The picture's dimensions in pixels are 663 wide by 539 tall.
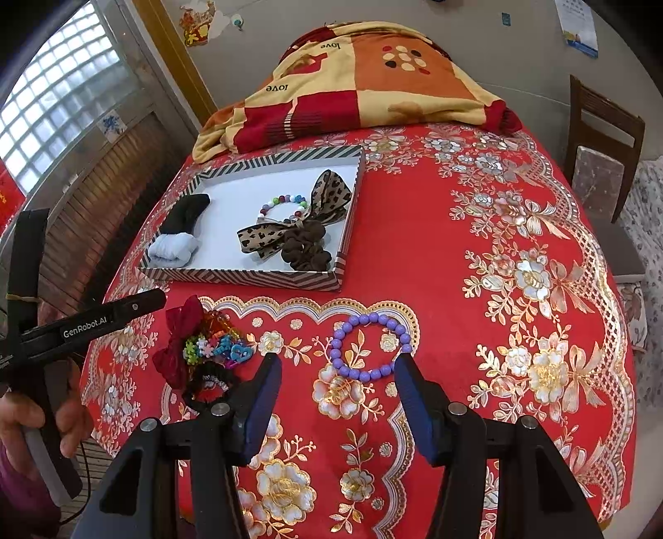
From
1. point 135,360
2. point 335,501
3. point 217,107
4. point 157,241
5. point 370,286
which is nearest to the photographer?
point 335,501

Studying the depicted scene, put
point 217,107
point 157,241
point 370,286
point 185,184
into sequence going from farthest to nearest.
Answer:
point 217,107, point 185,184, point 157,241, point 370,286

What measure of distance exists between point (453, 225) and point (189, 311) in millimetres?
317

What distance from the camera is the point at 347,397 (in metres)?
0.206

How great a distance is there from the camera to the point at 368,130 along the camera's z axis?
410 mm

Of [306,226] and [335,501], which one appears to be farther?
[306,226]

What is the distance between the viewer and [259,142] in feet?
1.459

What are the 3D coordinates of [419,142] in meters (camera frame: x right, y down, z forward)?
(0.144, -0.255, 0.360)

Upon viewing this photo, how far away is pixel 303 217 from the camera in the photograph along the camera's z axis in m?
0.288

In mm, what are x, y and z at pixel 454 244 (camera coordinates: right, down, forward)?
(132, -54, 253)

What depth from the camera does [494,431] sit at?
65mm

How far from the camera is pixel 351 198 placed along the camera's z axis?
0.932 ft

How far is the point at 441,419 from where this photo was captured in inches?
2.83

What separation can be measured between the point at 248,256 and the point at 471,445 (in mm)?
306

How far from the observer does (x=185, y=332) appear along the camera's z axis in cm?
24.8

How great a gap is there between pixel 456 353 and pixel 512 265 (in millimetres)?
120

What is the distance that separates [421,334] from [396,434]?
9.0 centimetres

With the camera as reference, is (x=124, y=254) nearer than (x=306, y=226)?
No

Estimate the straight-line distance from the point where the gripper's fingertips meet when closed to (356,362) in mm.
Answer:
95

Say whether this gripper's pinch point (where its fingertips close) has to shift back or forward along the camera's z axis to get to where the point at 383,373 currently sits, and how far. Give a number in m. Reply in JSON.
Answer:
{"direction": "forward", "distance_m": 0.073}

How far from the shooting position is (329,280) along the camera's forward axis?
0.776ft

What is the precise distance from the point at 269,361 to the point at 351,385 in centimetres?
11.9

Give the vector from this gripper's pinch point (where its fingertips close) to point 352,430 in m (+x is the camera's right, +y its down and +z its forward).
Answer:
(0.015, 0.077, 0.062)

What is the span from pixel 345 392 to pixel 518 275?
0.211m

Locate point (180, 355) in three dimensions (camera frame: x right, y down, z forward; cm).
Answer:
(-17.1, 6.9, 24.3)

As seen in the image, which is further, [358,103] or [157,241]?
[358,103]

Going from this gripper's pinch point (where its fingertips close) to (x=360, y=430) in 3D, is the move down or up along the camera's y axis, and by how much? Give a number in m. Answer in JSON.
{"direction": "down", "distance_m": 0.077}
